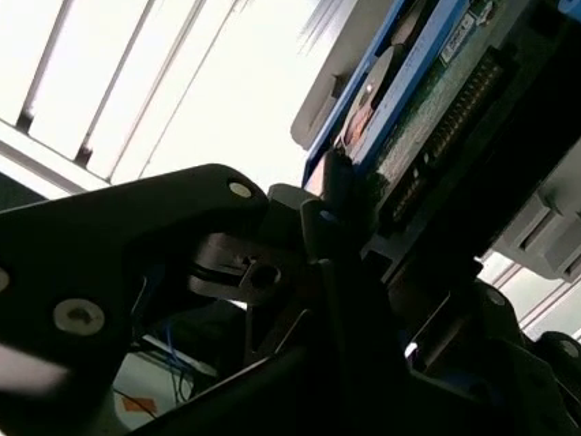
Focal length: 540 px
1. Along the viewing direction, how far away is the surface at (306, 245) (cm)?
10.9
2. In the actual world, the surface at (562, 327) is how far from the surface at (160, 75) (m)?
0.323
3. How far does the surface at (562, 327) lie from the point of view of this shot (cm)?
37.4
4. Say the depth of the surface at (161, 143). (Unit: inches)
13.9
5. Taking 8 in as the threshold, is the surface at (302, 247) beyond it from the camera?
no
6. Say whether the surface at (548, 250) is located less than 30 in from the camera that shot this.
yes
